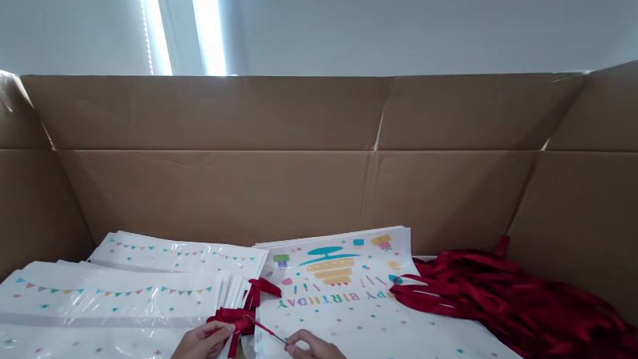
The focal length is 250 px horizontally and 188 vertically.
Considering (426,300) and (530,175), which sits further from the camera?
(530,175)

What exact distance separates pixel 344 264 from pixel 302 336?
330 mm

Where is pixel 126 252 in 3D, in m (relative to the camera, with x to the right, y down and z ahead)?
(-0.464, 0.227, 0.519)

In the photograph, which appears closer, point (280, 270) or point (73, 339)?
point (73, 339)

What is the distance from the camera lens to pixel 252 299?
17.62 inches

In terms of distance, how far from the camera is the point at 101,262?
0.487 meters

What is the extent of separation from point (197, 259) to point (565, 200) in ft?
2.867

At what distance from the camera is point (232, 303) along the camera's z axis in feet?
1.327

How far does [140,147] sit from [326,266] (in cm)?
58.9

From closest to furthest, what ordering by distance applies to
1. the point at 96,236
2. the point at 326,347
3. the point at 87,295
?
the point at 326,347 < the point at 87,295 < the point at 96,236

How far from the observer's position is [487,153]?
62.3cm

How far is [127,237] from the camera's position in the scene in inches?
21.73

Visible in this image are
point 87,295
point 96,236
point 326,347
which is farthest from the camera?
point 96,236

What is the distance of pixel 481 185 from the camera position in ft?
2.093

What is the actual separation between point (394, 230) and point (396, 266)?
13.1cm

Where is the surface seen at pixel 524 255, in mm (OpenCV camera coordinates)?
(501, 248, 621)

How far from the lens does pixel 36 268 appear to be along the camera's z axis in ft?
1.301

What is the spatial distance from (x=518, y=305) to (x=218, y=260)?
62.4cm

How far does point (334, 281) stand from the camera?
57.7 cm

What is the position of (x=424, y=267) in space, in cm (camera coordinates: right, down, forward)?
(27.6, 30.6, 62.8)

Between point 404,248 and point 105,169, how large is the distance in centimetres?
77.8

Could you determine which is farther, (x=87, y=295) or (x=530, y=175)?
(x=530, y=175)

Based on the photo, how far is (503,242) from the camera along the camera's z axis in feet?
2.150
